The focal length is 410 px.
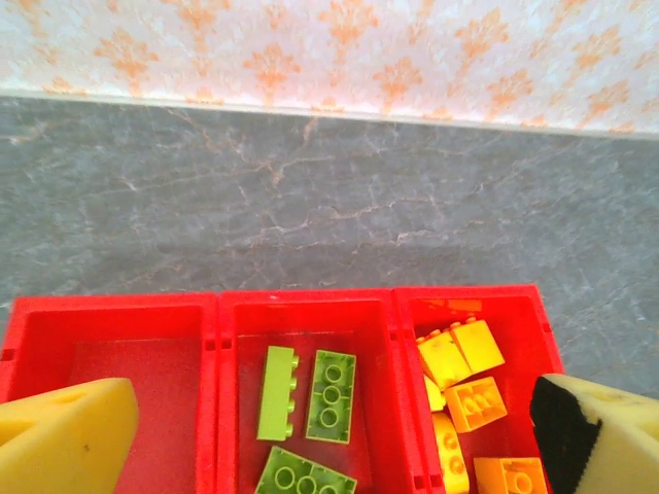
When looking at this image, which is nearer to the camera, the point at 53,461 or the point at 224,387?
the point at 53,461

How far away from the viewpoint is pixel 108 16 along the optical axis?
1.193 ft

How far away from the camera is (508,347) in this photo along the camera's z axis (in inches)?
13.16

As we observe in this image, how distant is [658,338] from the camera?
0.409m

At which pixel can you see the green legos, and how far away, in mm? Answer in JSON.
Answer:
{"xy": [332, 395], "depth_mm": 305}

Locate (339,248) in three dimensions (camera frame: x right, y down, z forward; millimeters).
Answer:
(14, 0, 387)

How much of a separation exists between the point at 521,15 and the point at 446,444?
40.7 cm

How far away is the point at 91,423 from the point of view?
3.19 inches

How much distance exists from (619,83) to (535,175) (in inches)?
6.34

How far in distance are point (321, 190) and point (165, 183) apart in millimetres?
151

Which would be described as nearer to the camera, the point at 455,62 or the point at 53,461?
the point at 53,461

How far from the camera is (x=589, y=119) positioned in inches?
21.43

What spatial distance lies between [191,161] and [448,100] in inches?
12.23

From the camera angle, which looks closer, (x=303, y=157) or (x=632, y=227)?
(x=303, y=157)

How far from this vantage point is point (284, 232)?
38.4cm

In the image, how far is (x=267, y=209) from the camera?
39.1 centimetres

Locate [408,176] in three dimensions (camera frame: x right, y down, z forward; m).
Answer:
(0.091, -0.078, 0.443)

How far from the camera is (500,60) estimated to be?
44.6 centimetres
